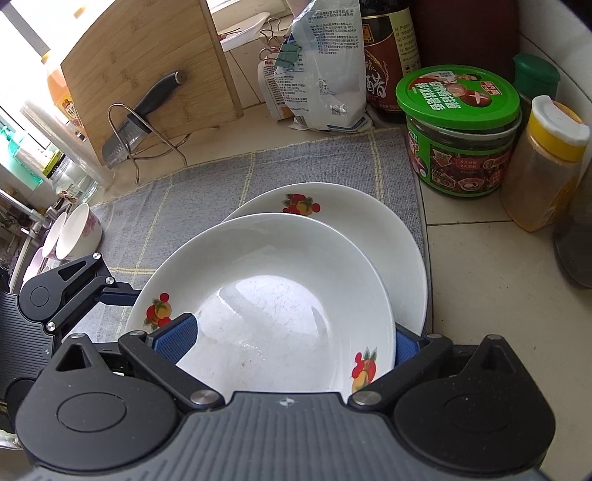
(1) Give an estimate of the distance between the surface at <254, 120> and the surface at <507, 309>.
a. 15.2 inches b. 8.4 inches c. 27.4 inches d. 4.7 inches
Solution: a
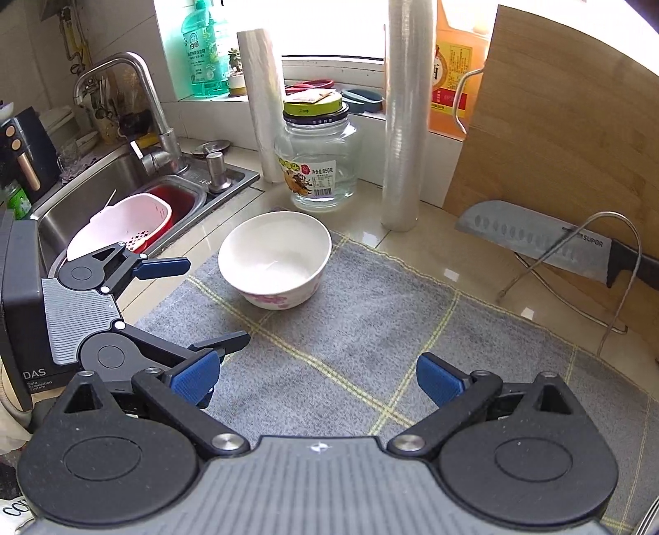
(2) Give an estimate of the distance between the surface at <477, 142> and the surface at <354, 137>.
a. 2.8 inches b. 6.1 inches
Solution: b
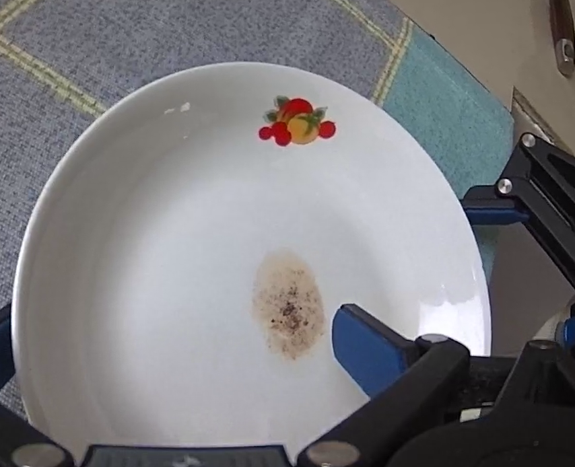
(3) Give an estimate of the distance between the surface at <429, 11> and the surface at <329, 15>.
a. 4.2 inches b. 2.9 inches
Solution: a
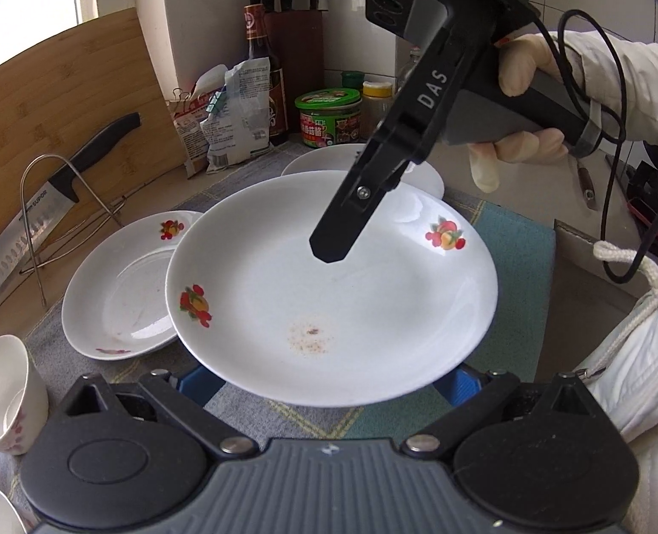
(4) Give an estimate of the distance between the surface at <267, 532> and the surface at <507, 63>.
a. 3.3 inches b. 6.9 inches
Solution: b
